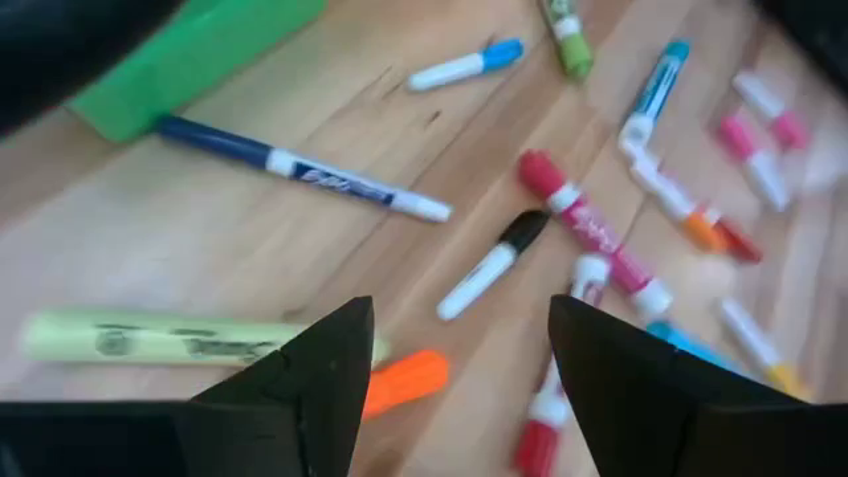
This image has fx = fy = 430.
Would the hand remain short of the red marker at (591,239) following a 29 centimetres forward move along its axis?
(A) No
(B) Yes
A
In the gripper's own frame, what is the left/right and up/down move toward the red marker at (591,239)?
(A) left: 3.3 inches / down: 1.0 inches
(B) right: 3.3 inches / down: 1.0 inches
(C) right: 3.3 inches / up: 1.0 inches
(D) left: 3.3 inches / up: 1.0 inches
B
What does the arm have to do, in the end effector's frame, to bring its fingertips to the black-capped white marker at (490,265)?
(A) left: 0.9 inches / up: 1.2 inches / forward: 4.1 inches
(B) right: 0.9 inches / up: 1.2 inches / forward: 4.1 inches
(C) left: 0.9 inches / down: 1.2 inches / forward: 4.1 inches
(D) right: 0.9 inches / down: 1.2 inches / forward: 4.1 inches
D
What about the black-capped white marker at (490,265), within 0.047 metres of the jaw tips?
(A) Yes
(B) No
B
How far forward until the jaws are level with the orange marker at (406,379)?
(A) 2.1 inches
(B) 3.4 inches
A
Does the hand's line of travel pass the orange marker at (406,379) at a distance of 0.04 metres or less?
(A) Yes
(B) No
B
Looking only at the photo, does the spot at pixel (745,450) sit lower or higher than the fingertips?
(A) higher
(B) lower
B
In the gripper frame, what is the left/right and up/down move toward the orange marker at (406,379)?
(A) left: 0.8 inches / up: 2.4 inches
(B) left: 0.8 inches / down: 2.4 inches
B
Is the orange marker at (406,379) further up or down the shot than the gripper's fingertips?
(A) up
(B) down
B
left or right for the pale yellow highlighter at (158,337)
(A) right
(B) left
B
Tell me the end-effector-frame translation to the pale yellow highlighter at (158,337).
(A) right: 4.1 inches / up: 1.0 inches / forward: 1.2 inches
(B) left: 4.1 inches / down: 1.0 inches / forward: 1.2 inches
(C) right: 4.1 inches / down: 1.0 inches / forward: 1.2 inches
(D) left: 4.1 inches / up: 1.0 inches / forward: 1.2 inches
B
